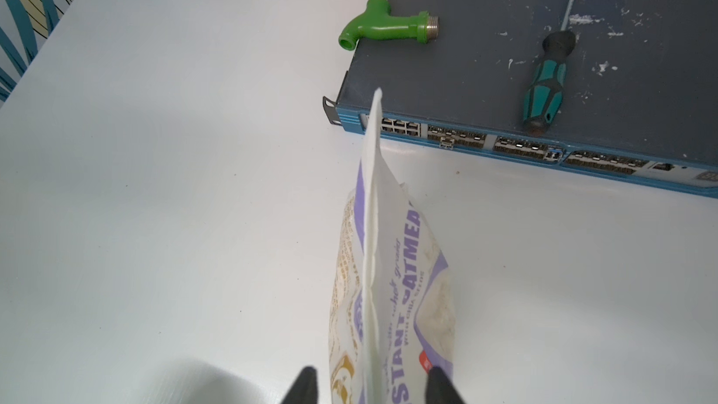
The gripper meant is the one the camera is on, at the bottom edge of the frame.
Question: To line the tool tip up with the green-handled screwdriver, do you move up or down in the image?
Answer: up

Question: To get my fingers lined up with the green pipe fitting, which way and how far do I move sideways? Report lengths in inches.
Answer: right by 0.1 inches

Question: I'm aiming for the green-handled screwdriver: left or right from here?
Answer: right

